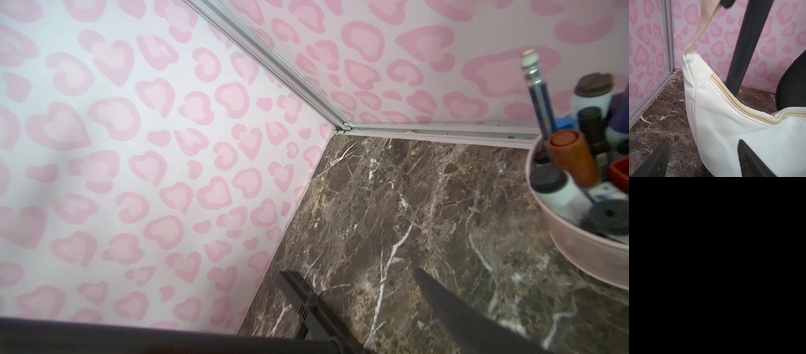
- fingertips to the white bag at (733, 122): 0.045 meters
